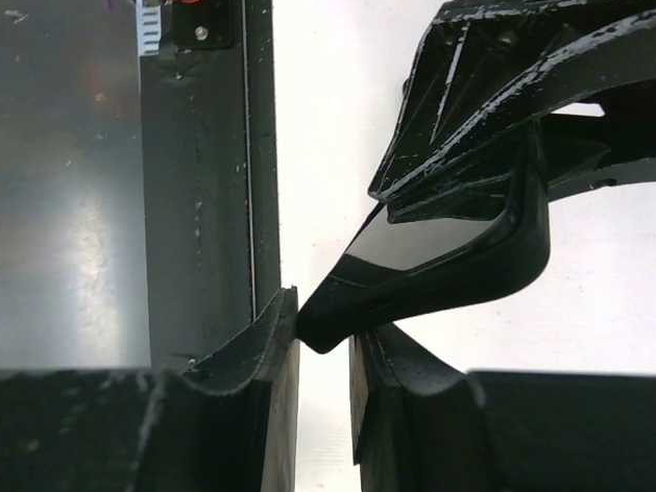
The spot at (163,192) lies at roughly 488 mm from the camera.
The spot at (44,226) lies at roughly 495 mm from the camera.
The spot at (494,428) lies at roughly 31 mm from the camera.
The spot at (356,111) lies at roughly 475 mm from the camera.
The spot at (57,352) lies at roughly 500 mm from the camera.
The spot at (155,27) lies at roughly 475 mm from the camera.
